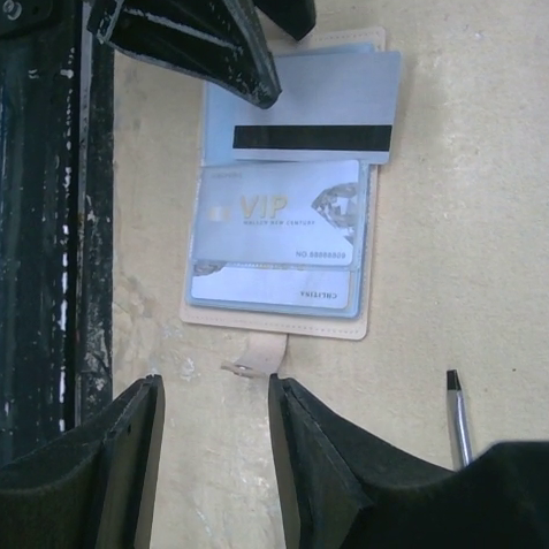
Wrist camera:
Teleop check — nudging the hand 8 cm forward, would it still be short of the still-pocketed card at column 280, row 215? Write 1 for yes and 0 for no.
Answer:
1
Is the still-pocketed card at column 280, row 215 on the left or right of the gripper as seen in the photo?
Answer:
right
